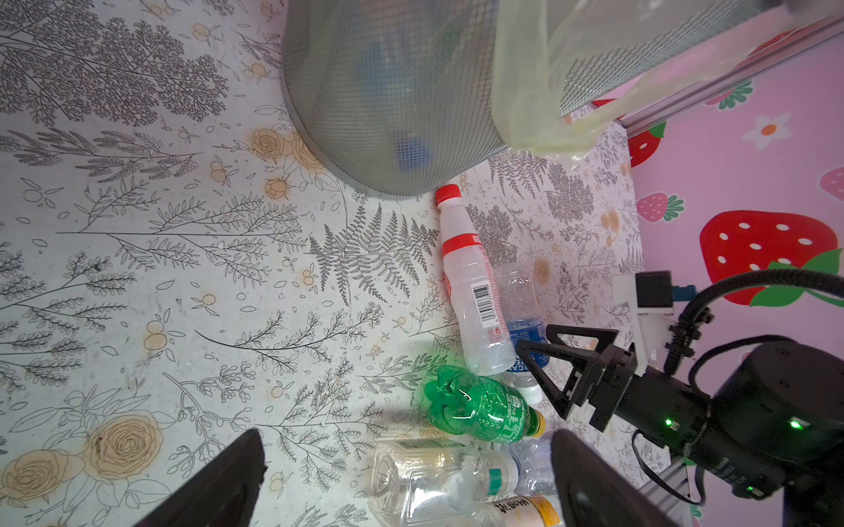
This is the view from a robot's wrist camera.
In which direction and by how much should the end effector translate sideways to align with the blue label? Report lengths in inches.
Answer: 5.7 right
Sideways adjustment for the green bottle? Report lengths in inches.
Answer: 2.7 right
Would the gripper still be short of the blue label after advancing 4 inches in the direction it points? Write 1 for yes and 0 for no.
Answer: 1
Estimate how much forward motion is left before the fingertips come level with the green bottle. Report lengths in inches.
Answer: 5.7
